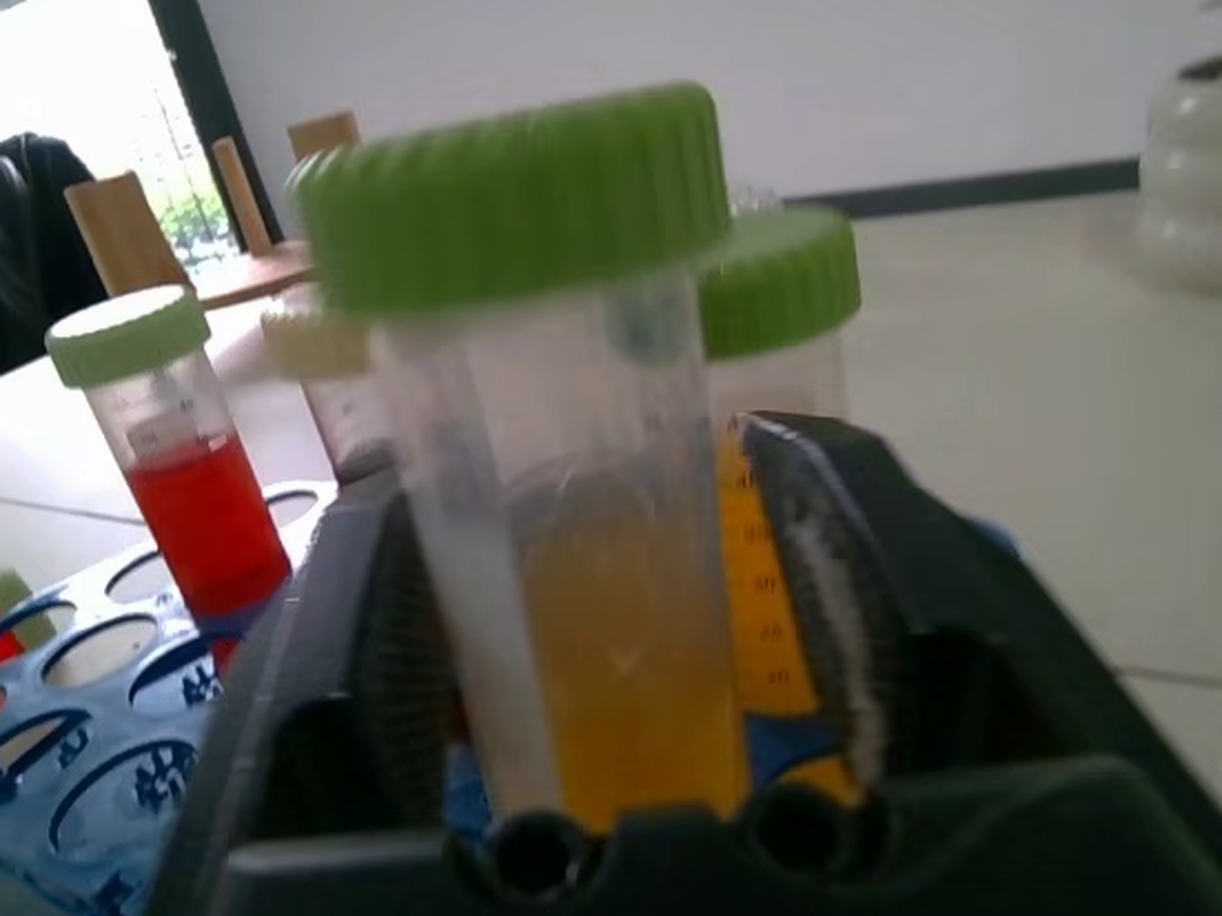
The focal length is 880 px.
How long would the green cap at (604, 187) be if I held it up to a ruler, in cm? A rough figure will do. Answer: The longest side of the green cap at (604, 187) is approximately 3 cm.
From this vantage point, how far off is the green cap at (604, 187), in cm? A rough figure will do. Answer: The distance between the lens and the green cap at (604, 187) is 7 cm.
